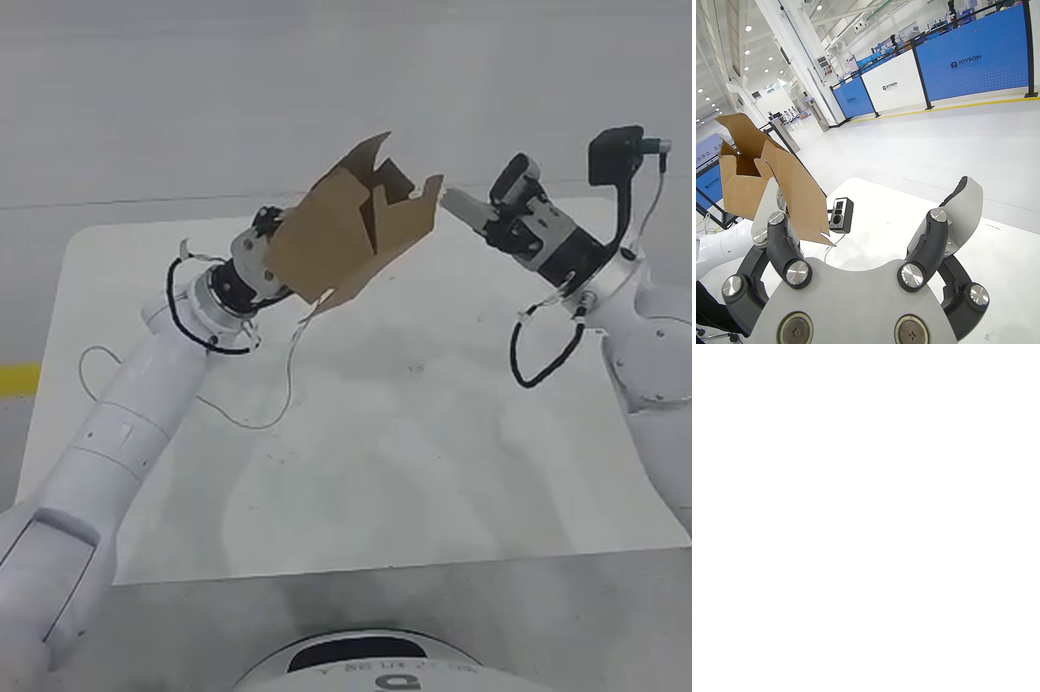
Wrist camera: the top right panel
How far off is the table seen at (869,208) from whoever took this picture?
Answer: Approximately 60.4 centimetres.
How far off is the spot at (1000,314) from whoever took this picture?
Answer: Approximately 26.0 centimetres.
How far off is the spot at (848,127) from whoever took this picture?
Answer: Approximately 415.4 centimetres.
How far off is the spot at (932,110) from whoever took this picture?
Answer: Approximately 265.5 centimetres.
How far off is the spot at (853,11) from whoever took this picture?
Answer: Approximately 419.8 centimetres.
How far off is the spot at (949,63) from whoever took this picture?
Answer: Approximately 219.6 centimetres.
